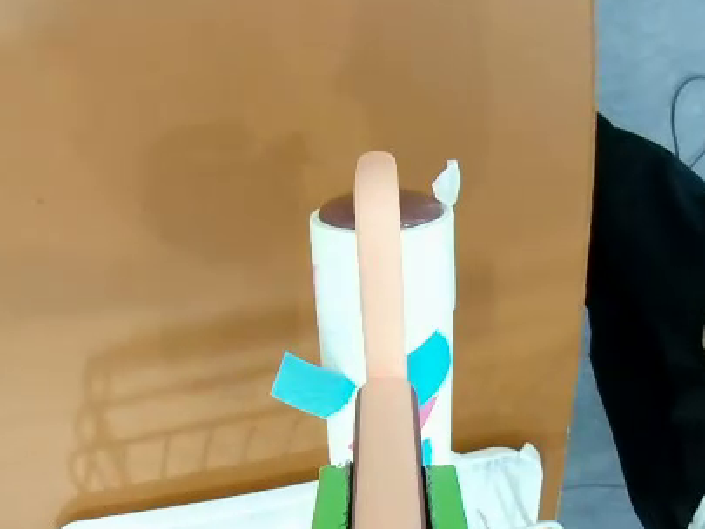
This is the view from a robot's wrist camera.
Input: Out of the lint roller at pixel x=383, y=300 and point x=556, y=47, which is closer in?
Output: The lint roller at pixel x=383, y=300
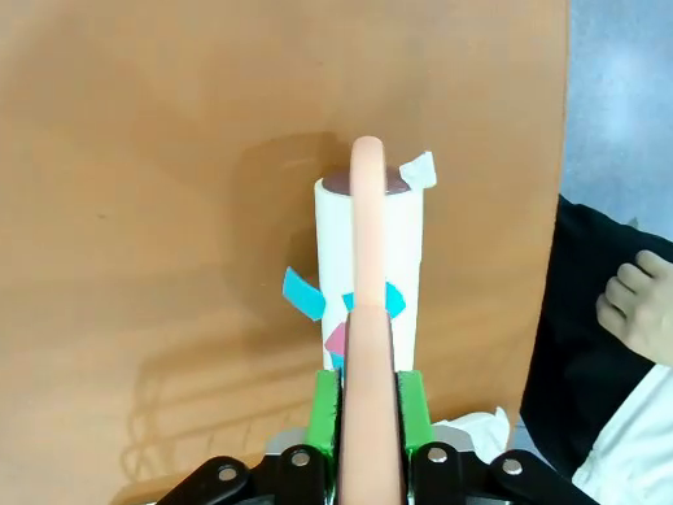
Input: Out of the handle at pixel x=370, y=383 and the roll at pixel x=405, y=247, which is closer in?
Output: The handle
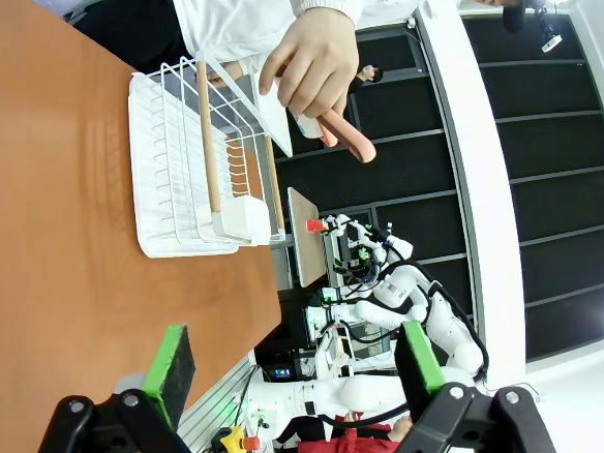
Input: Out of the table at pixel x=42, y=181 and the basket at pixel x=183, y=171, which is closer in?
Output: The table
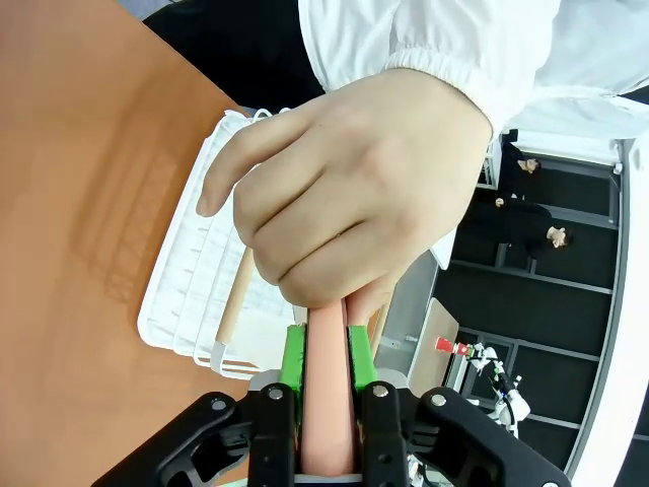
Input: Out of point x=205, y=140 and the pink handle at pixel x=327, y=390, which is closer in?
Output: The pink handle at pixel x=327, y=390
